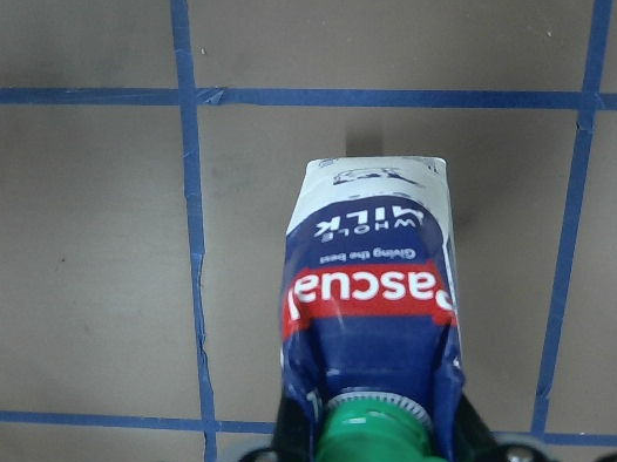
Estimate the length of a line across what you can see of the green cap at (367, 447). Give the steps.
Real size ≈ 2.7 cm
Edge pixels: (318, 447), (431, 447)
Apparent size = 431 - 318 = 113 px
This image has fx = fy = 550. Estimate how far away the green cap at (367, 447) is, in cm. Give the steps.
Distance from the camera = focal length · real size / apparent size = 550 · 2.7 / 113 = 13.1 cm
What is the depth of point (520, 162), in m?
0.33
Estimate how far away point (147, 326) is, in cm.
37.9
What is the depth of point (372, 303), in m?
0.14
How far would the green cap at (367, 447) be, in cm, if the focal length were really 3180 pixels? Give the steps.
Distance from the camera = focal length · real size / apparent size = 3180 · 2.7 / 113 = 76.0 cm
